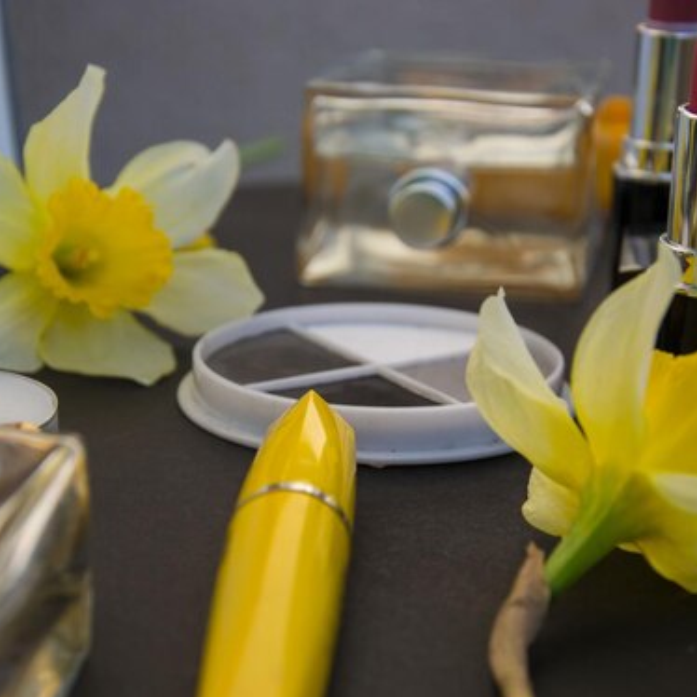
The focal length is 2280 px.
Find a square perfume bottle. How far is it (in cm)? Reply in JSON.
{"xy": [450, 176], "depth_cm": 47.3}
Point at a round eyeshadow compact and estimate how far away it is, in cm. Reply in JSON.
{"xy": [355, 379], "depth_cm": 41.2}
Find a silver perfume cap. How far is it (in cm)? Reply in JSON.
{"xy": [427, 207], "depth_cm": 46.5}
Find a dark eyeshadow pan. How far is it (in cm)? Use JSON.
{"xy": [364, 394], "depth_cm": 40.4}
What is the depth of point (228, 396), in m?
0.398
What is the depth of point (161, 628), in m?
0.335
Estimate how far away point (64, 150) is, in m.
0.422
